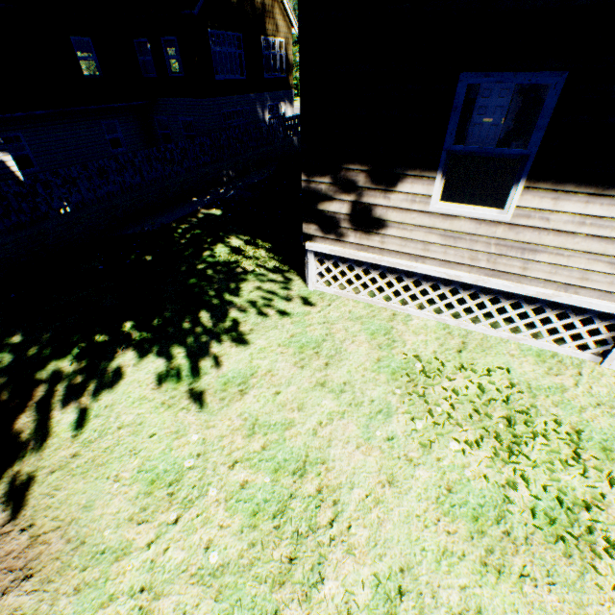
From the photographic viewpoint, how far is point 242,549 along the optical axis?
293cm

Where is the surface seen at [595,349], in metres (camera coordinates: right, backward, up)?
(4.34, -4.64, -0.63)

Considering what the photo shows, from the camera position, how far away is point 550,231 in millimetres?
3996

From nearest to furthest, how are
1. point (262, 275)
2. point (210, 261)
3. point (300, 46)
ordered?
1. point (300, 46)
2. point (262, 275)
3. point (210, 261)

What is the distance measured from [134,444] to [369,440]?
2.89 m

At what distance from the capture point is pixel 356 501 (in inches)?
128

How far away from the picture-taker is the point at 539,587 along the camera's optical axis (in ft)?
8.80

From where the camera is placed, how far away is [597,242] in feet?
12.6

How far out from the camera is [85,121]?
16.1 meters

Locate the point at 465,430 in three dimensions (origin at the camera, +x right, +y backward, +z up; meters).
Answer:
(1.96, -3.81, -1.52)

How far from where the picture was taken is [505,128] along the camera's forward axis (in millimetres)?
11242

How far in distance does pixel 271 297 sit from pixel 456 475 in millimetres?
4203

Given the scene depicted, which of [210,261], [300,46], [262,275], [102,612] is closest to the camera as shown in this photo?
[102,612]

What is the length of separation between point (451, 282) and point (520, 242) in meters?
1.11

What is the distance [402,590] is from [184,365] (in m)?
3.79

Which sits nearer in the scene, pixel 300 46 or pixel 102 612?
pixel 102 612

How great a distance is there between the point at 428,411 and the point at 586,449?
180 centimetres

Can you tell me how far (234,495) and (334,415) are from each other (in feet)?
4.88

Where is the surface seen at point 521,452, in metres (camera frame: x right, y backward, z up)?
(2.49, -3.58, -1.68)

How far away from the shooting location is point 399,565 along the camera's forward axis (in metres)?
2.82

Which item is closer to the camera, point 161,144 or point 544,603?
point 544,603

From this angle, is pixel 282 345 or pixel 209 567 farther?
pixel 282 345

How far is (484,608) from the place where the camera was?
2582mm
